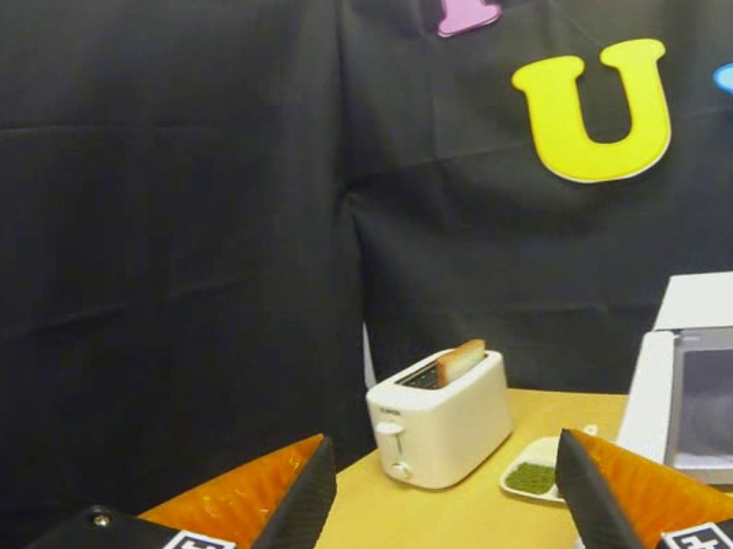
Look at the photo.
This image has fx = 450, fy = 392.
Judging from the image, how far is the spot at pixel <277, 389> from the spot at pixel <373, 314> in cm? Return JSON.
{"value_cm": 31.1}

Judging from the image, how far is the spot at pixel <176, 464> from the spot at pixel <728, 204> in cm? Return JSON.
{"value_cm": 113.1}

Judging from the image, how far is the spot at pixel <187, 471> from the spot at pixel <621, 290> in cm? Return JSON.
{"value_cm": 90.0}

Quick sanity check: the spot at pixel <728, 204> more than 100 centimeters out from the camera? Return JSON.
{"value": false}

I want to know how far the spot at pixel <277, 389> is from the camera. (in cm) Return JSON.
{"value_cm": 86.5}

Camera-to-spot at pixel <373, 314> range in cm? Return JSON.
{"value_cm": 104.6}

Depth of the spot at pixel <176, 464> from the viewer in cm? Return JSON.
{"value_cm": 71.3}

